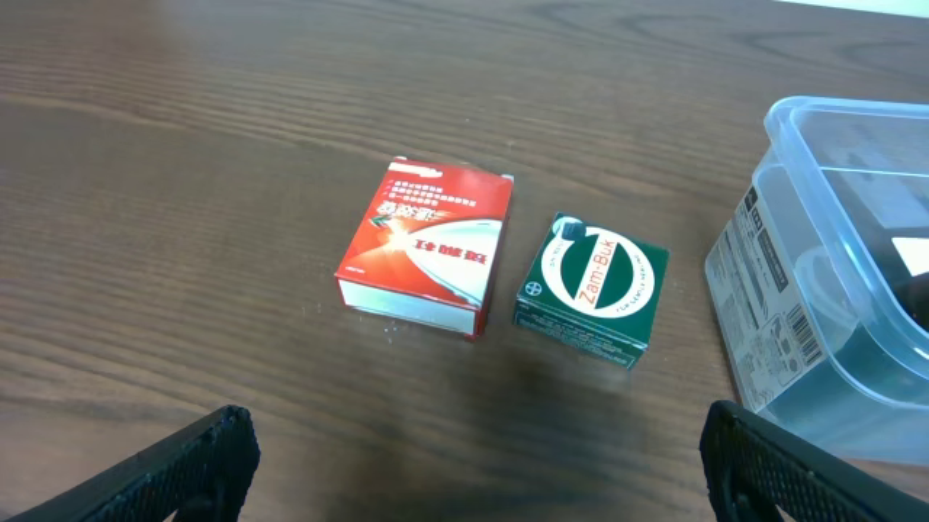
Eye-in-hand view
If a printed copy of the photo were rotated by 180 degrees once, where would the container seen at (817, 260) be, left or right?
Left.
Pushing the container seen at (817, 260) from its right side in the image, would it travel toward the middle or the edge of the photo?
The middle.
